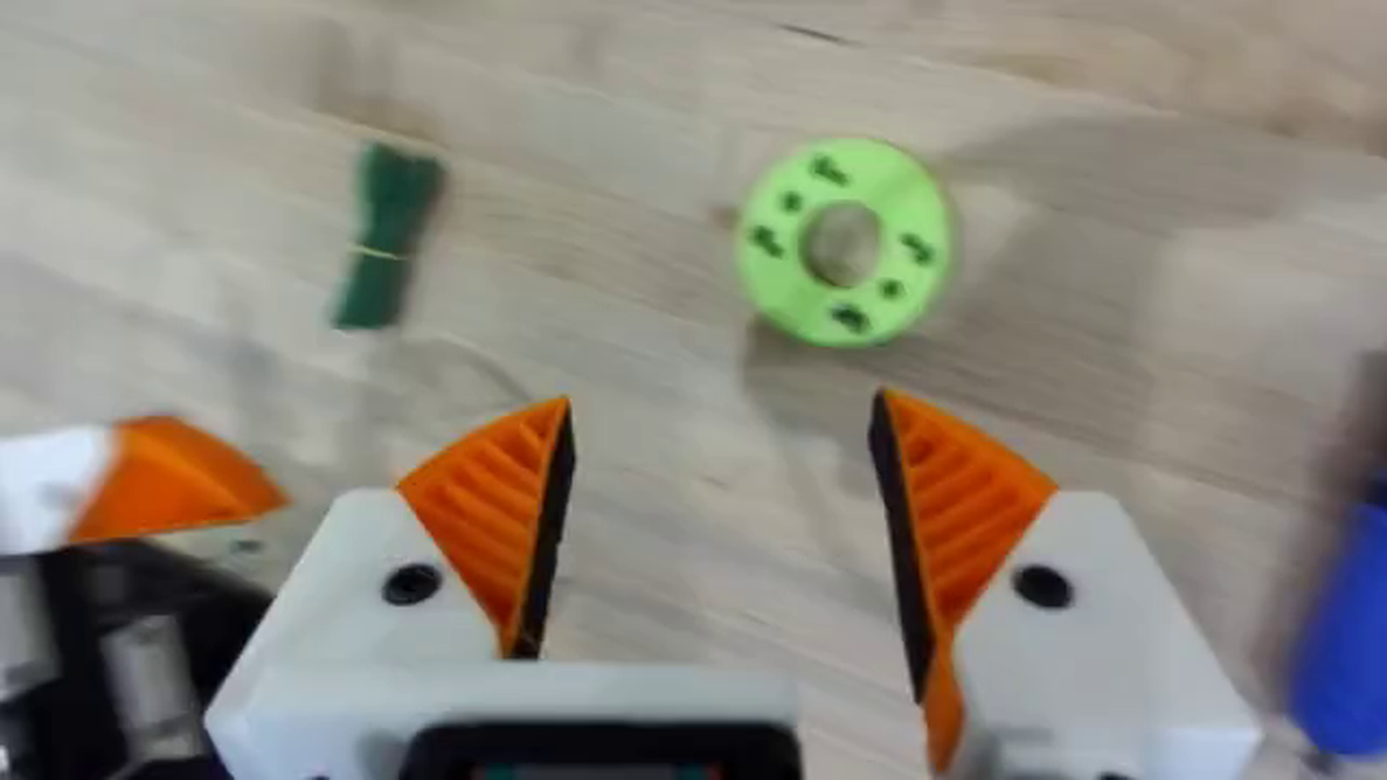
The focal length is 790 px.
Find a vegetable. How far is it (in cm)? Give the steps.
Position in the image: (389, 235)
Edges: (375, 327), (405, 152)
Apparent span = √((405 - 375)² + (327 - 152)²) = 178 px
True span ≈ 9.2 cm
Distance from the camera = focal length × true span / apparent span = 790 × 9.2 / 178 = 40.8 cm
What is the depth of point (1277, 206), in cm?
30.5
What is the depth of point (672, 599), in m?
0.411
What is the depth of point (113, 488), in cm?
26.0
